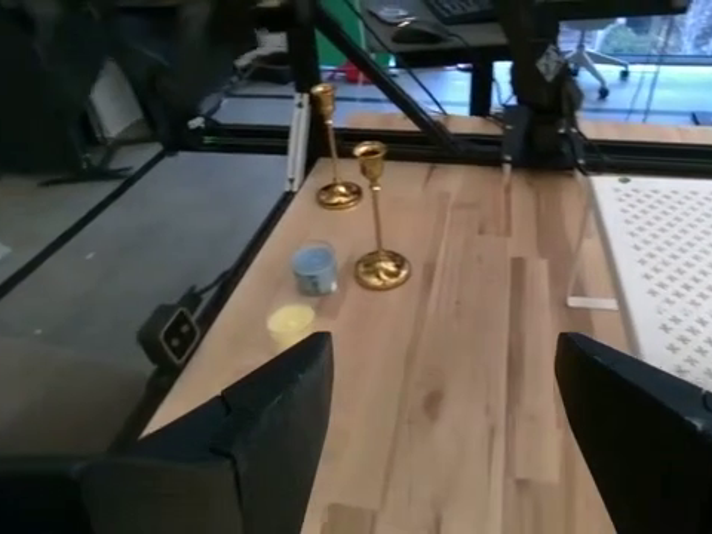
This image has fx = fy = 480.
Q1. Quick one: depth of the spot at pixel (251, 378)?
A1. About 8.2cm

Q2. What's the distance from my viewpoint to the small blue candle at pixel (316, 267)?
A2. About 54.6cm

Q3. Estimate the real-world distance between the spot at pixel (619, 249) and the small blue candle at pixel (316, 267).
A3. About 31.7cm

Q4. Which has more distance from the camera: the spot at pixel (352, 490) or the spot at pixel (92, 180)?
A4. The spot at pixel (92, 180)

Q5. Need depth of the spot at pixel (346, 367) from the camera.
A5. About 47.8cm

